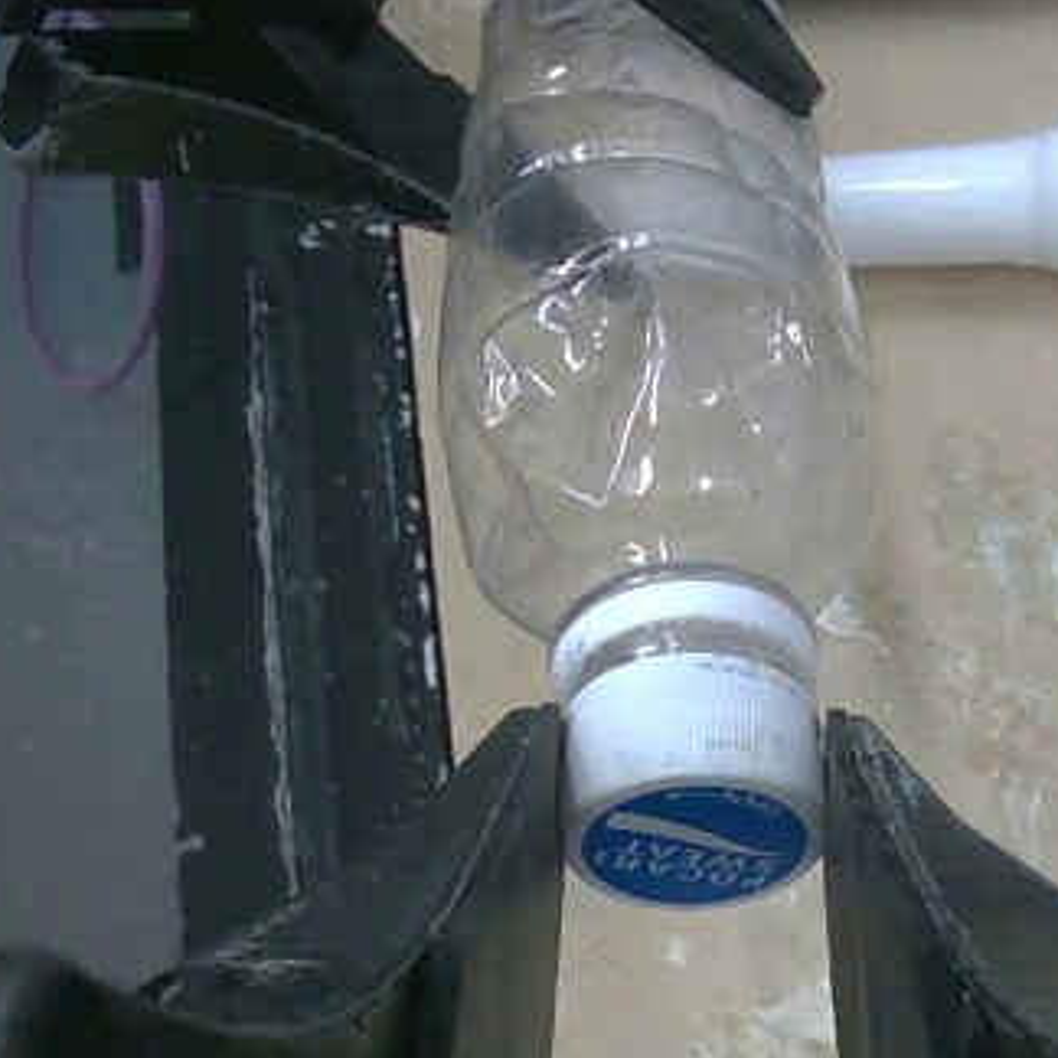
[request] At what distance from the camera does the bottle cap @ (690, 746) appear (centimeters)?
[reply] 13.0 cm, roughly.
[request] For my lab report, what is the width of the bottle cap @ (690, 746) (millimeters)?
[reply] My estimate is 27 mm.
